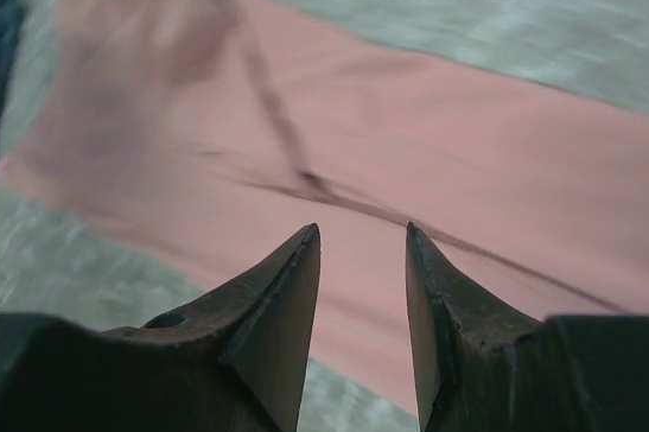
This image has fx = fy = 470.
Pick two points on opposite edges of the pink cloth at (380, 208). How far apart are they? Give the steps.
True span ≈ 21.9 cm
Endpoints: (327, 363), (432, 57)
Span in the image = √((432 - 327)² + (363 - 57)²) = 324 px
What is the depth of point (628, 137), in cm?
26.3
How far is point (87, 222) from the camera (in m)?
0.389
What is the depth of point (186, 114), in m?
0.351
